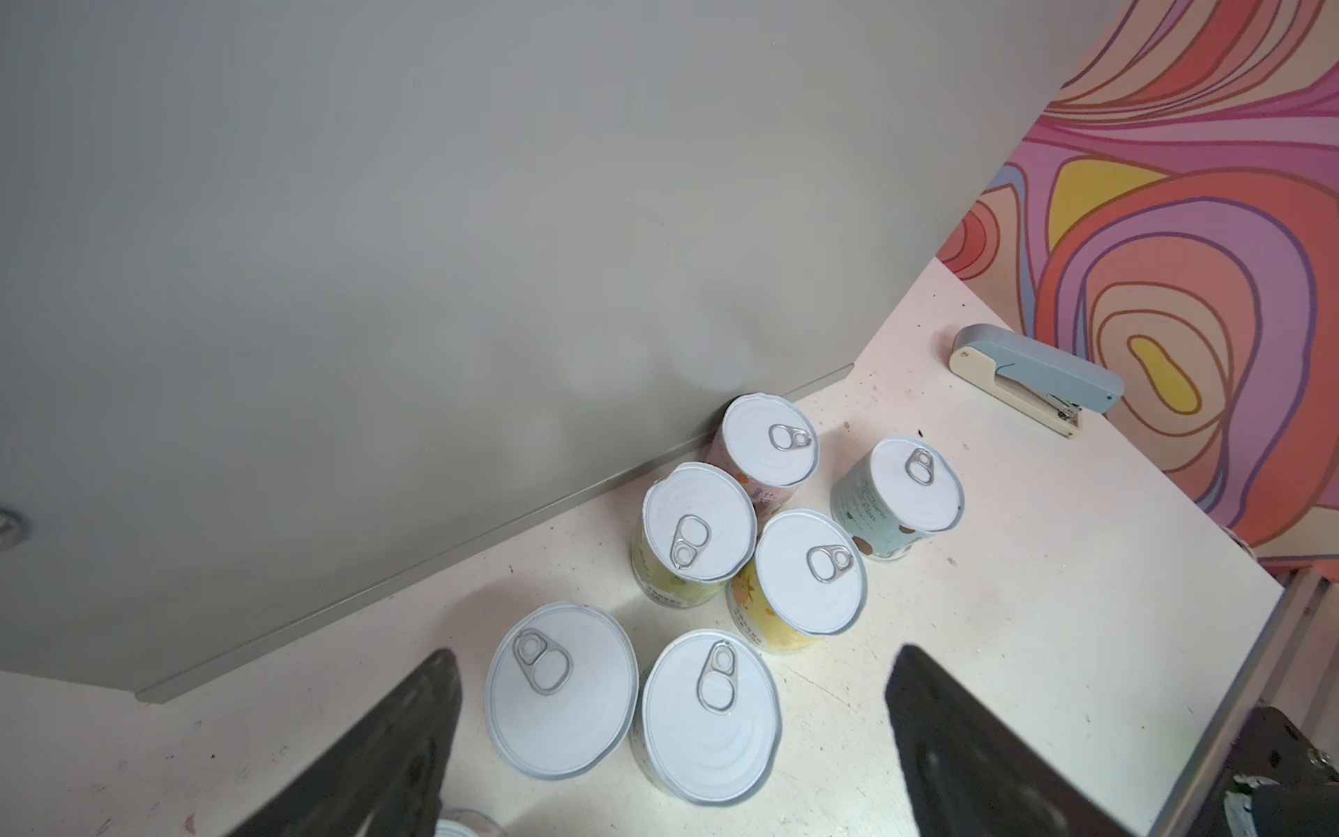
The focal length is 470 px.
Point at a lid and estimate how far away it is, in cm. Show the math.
Location: (560, 699)
Edges: (488, 676), (634, 707)
Apparent size = sqrt((634 - 488)**2 + (707 - 676)**2) = 149 px
Physical size ~ 7.3 cm
Depth = focal length * physical size / apparent size = 470 * 7.3 / 149 = 23.0 cm
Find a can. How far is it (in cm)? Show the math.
Location: (699, 524)
Edges: (641, 522), (751, 552)
Apparent size = sqrt((751 - 641)**2 + (552 - 522)**2) = 114 px
Physical size ~ 7.1 cm
Depth = focal length * physical size / apparent size = 470 * 7.1 / 114 = 29.3 cm
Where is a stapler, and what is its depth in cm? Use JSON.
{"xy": [1034, 376], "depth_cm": 47.7}
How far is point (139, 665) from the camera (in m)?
0.21
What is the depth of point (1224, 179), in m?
0.44
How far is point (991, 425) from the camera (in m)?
0.48
